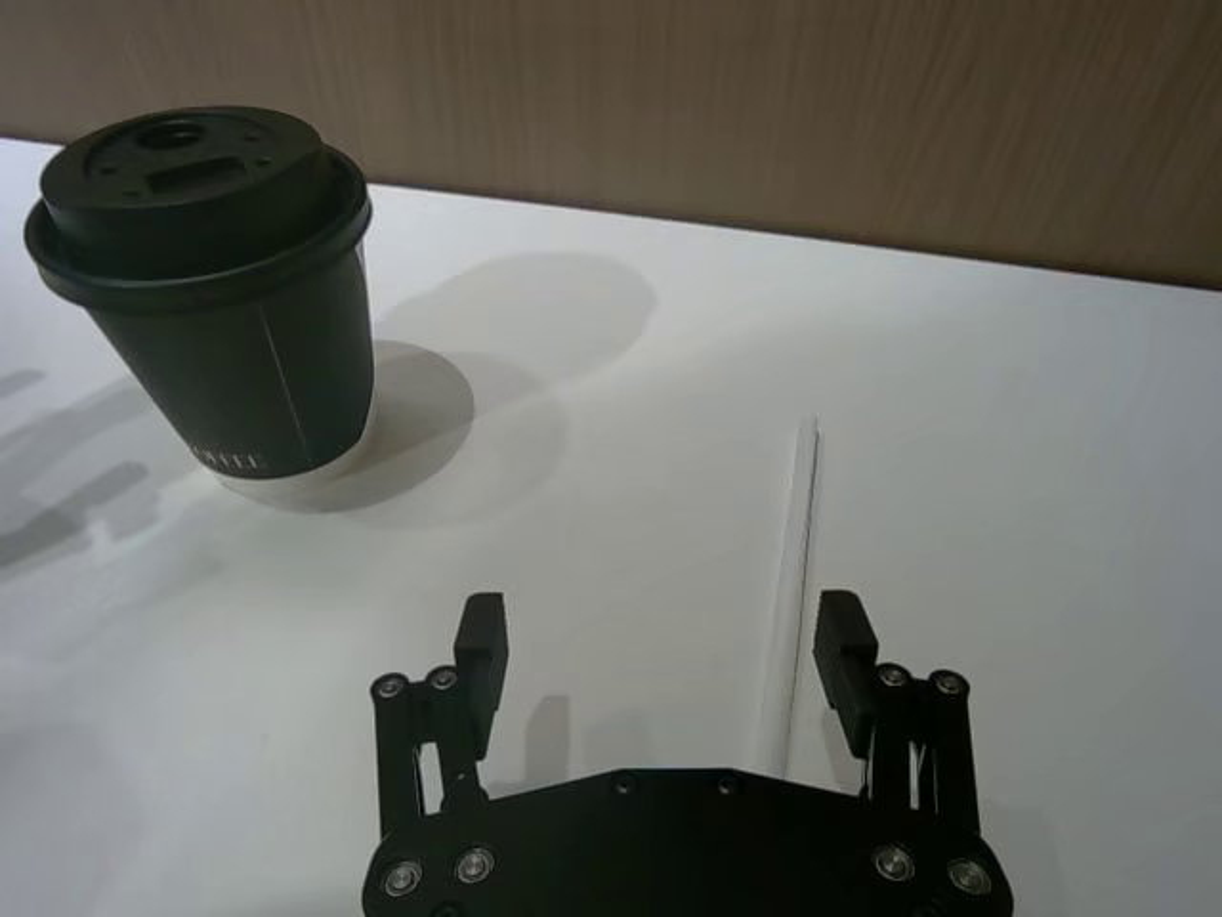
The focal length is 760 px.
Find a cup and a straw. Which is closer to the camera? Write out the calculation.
Cup: at (212, 306), depth ≈ 19.3 cm
Straw: at (791, 574), depth ≈ 24.7 cm
Depths: 19.3 < 24.7
Closer to the camera: cup
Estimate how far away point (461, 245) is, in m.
0.390
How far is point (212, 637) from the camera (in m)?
0.224
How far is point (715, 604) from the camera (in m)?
0.239
